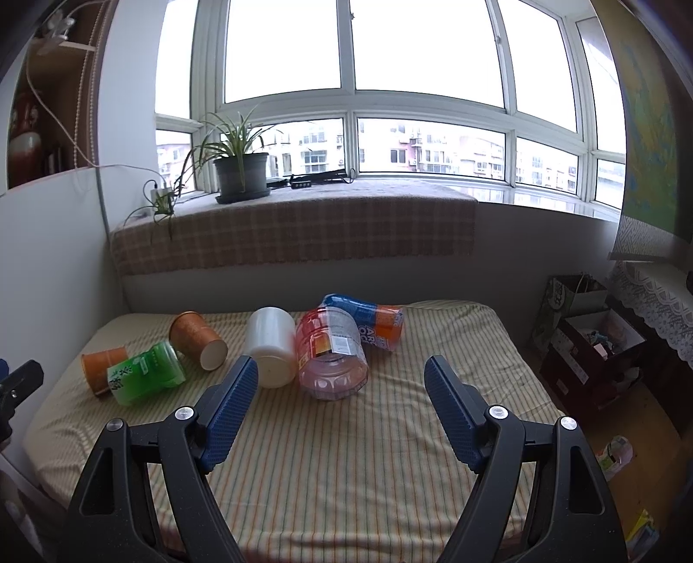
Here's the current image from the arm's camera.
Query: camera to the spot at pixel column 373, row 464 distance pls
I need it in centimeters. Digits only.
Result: 22.4
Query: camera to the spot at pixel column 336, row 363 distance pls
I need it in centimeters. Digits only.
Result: 28.2
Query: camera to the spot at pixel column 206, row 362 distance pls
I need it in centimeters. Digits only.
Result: 33.5
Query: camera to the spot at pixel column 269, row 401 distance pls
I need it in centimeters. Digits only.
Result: 30.5
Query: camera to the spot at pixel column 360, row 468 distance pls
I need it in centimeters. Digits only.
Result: 22.1
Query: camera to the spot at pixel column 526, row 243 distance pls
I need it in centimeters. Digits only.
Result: 55.5
